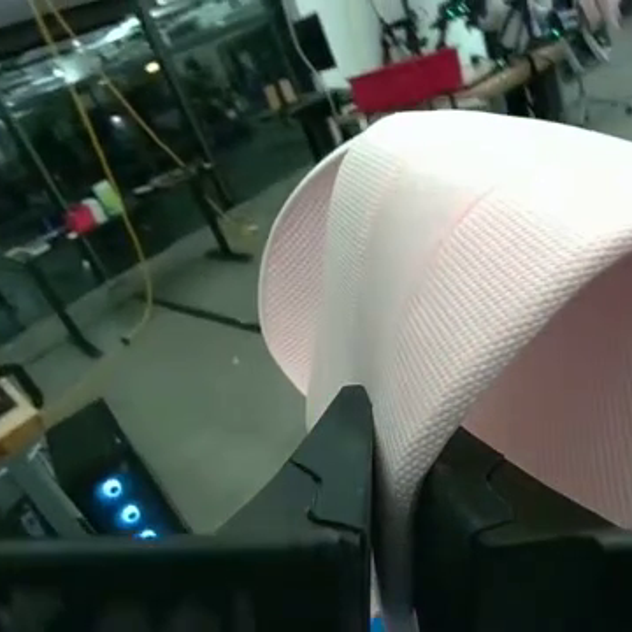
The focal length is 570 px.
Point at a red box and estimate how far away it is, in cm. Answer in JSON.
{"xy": [415, 79], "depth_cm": 313.9}
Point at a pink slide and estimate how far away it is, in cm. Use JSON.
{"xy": [450, 243], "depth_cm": 9.2}
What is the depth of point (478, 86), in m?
3.015
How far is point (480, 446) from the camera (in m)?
0.079
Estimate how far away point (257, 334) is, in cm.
327.6
